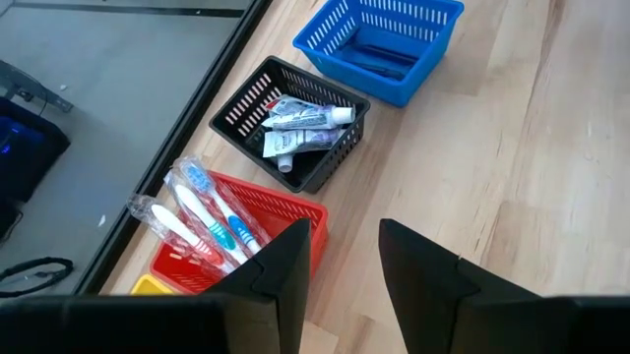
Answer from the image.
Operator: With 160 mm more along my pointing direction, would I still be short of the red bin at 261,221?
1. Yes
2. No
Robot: 1
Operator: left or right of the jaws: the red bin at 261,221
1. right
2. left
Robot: 2
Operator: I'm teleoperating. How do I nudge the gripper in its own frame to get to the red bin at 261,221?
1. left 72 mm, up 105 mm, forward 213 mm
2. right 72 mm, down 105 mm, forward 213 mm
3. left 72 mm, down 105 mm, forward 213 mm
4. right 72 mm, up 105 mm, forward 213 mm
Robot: 3
